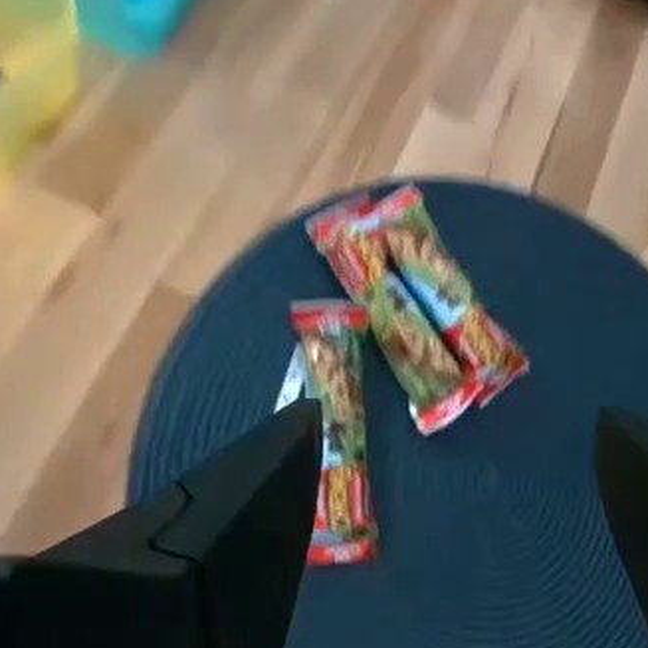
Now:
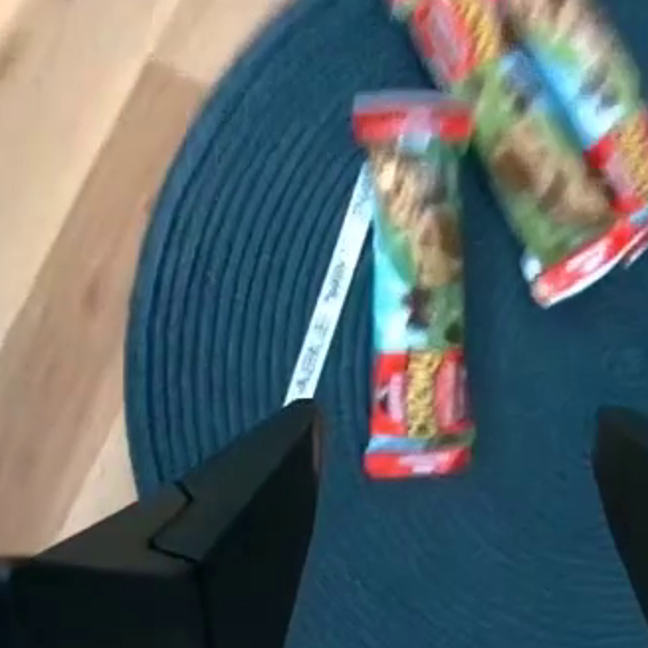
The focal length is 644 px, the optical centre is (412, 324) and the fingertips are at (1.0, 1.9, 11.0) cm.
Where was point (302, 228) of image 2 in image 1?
[255, 387]
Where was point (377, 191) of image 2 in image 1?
[306, 361]
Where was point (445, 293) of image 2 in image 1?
[352, 426]
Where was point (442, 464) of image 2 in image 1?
[356, 554]
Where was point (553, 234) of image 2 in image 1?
[426, 387]
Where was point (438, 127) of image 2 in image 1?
[346, 320]
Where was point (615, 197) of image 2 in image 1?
[465, 362]
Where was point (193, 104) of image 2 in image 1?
[185, 308]
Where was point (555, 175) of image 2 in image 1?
[424, 349]
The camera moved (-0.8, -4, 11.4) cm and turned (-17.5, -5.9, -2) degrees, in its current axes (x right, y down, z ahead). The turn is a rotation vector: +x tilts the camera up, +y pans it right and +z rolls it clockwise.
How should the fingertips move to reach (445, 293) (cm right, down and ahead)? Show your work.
Same point in image 1: (352, 426)
Lens distortion: small
Corrected for the turn = (352, 426) rotated by (17.5, 5.9, 2) degrees = (419, 227)
Parallax in y = 227 - 293 = -66 px
Pixels from centre = 227 - 324 = -97 px
Depth = (focal length * move down - pixels from centre * move ahead) / parallax = (644 * (-4) - (-97) * 11.4) / (-66) = (-2576 - (-1105.8)) / (-66) = -1470.2 / (-66) = 22.3 cm
Right of the camera = (x - centre x) * depth / focal length = (445 - 412) * 22.3 / 644 = 1.1 cm
Down from the camera = (y - centre y) * depth / focal length = (293 - 324) * 22.3 / 644 = -1.1 cm
From the fingertips = (right, down, depth) - fingertips = (1.1, -1.1, 22.3) - (1.0, 1.9, 11.0) = (0.1, -3.0, 11.3) cm
Between the fingers? no
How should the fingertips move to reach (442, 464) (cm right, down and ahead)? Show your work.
Same point in image 1: (356, 554)
Lens distortion: small
Corrected for the turn = (356, 554) rotated by (17.5, 5.9, 2) degrees = (420, 347)
Parallax in y = 347 - 464 = -117 px
Pixels from centre = 347 - 324 = 23 px
Depth = (focal length * move down - pixels from centre * move ahead) / parallax = (644 * (-4) - 23 * 11.4) / (-117) = (-2576 - 262.2) / (-117) = -2838.2 / (-117) = 24.3 cm
Right of the camera = (x - centre x) * depth / focal length = (442 - 412) * 24.3 / 644 = 1.1 cm
Down from the camera = (y - centre y) * depth / focal length = (464 - 324) * 24.3 / 644 = 5.3 cm
From the fingertips = (right, down, depth) - fingertips = (1.1, 5.3, 24.3) - (1.0, 1.9, 11.0) = (0.1, 3.4, 13.3) cm
Between the fingers? no
